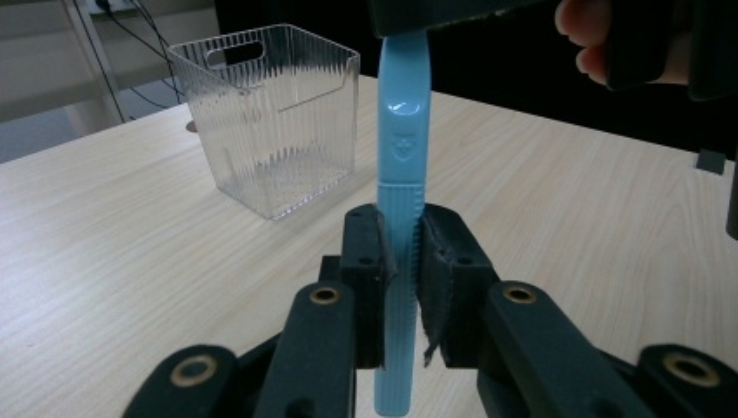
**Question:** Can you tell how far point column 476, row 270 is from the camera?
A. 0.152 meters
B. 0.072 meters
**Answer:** B

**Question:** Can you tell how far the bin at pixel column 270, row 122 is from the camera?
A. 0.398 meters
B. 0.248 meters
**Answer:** B

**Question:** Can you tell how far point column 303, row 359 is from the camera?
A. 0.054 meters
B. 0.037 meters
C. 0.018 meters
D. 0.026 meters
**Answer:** A

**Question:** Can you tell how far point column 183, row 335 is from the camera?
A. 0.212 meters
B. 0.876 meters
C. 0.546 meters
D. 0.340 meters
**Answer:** A

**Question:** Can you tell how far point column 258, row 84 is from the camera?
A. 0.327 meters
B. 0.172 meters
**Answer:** A

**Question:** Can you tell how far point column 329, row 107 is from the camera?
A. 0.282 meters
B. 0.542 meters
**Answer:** A

